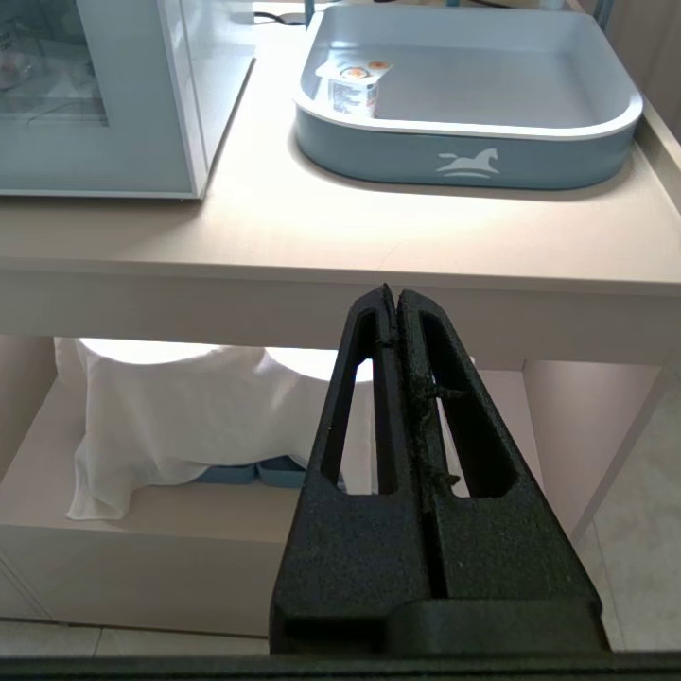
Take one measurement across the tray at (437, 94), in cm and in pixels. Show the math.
Real size ≈ 33.1 cm
Endpoints: (296, 89), (642, 103)
Apparent size = √((642 - 296)² + (103 - 89)²) = 346 px
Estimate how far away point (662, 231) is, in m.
0.523
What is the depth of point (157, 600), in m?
1.040
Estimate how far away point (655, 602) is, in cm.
120.8
